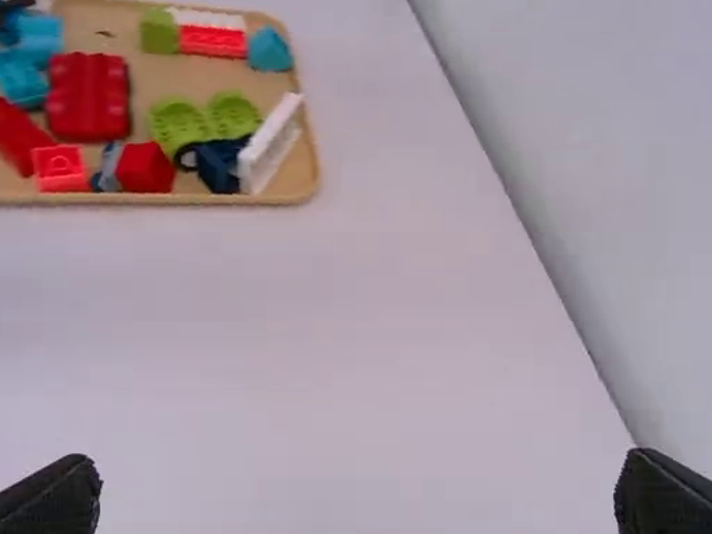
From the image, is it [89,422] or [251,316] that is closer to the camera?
[89,422]

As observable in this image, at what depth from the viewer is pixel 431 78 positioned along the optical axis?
2.020ft

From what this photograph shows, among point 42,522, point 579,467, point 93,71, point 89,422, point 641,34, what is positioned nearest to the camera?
point 42,522

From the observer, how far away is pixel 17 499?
74 mm

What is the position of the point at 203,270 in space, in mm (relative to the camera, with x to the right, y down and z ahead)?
(-111, 3, 398)

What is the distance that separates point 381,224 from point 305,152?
9.7 cm

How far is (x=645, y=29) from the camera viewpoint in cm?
39.9

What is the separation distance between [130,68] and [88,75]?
61 millimetres

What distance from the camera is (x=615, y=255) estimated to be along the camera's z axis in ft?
1.430

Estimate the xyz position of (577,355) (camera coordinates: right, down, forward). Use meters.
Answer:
(0.177, 0.070, 0.431)

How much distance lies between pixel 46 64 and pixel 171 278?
0.231 m

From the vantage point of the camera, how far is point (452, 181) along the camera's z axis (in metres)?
0.520

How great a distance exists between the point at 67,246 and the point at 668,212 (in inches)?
16.83

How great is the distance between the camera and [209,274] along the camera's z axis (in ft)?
1.300

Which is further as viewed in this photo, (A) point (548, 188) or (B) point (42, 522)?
(A) point (548, 188)

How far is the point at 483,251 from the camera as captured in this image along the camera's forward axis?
47.5 centimetres

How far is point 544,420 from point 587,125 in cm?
24.6

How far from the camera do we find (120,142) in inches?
16.65

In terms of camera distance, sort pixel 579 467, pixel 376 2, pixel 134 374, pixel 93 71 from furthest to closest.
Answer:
pixel 376 2, pixel 93 71, pixel 579 467, pixel 134 374

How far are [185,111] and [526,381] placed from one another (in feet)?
1.138

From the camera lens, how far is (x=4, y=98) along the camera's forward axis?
420 millimetres

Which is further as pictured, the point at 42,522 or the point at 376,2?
the point at 376,2

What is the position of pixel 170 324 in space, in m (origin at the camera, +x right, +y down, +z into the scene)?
(-0.125, 0.039, 0.366)
